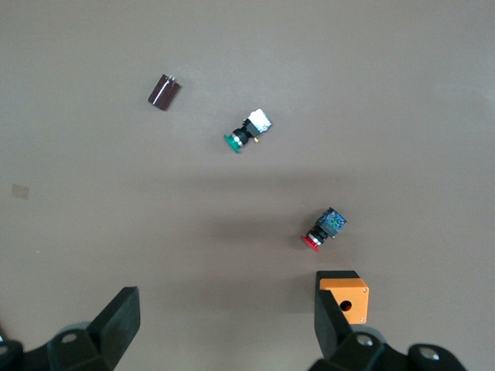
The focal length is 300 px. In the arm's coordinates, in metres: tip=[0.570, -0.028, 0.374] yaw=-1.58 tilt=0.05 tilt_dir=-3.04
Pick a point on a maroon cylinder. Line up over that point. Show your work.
Maroon cylinder: pixel (167, 88)
Where the gripper would land: (240, 185)
Gap right in the image ≈ -0.115 m
Gap up in the image ≈ 0.165 m
Image right, in the arm's axes = (cos(yaw), sin(yaw)) = (cos(-1.58), sin(-1.58)) = (-0.009, -1.000)
Image up, in the arm's axes = (-sin(yaw), cos(yaw)) = (1.000, -0.009)
Move = gap right × image right + gap up × image up = -0.115 × (-0.009, -1.000) + 0.165 × (1.000, -0.009) = (0.166, 0.114) m
Target = tip + move = (0.570, -0.028) + (0.166, 0.114) = (0.736, 0.086) m
Distance to move = √(0.166² + 0.114²) = 0.201 m
Lined up already (within 0.02 m)? 0.201 ≥ 0.02, so no
